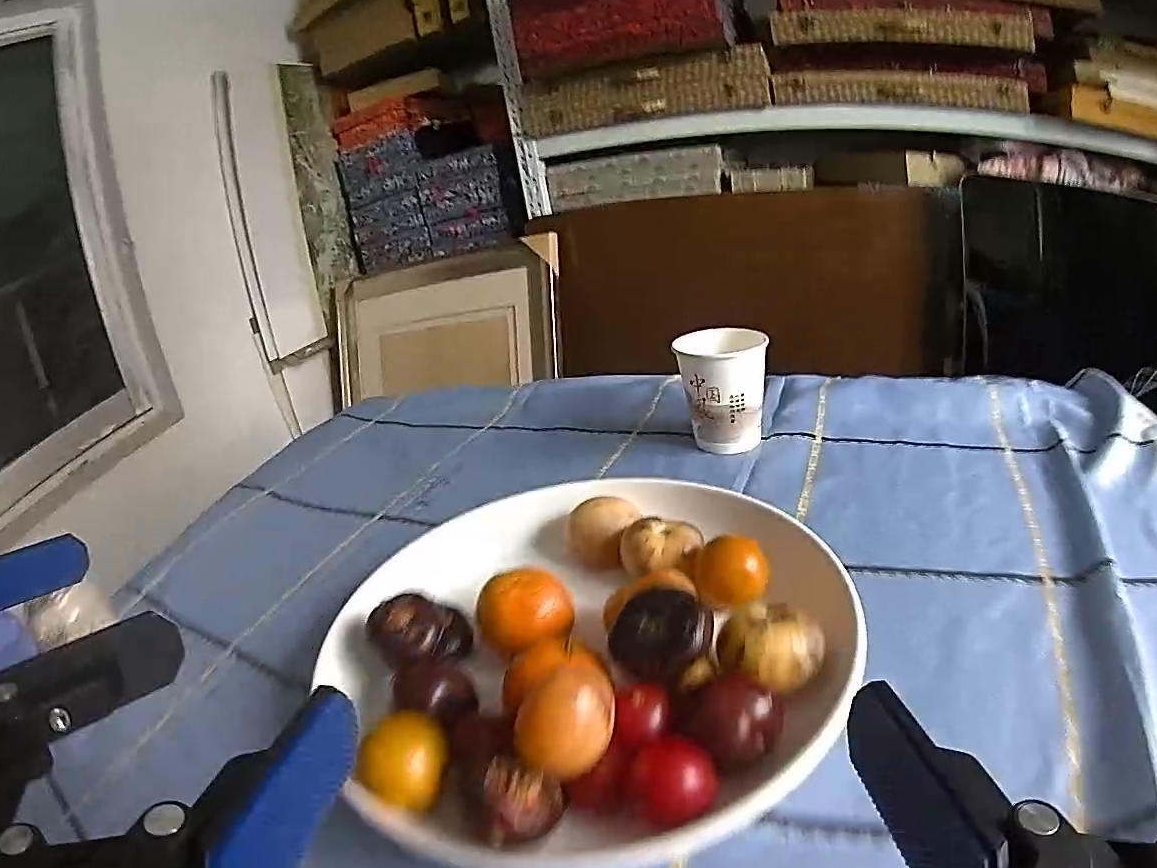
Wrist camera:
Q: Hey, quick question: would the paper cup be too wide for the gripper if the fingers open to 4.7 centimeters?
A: yes
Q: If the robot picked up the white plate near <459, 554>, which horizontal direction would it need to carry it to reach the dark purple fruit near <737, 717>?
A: right
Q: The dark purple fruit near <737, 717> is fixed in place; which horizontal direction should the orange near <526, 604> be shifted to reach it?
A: right
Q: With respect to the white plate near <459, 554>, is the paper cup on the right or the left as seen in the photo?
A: right
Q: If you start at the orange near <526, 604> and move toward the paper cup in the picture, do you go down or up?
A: up
